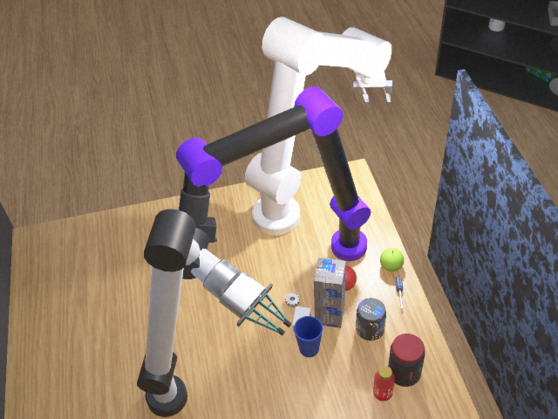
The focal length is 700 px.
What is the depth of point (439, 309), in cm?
256.8
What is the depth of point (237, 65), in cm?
361.8
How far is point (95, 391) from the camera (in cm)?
174.3
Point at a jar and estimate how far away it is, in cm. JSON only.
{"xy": [406, 359], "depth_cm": 161.7}
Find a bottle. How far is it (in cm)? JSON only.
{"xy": [384, 384], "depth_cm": 162.8}
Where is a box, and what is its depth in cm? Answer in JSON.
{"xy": [330, 291], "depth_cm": 171.2}
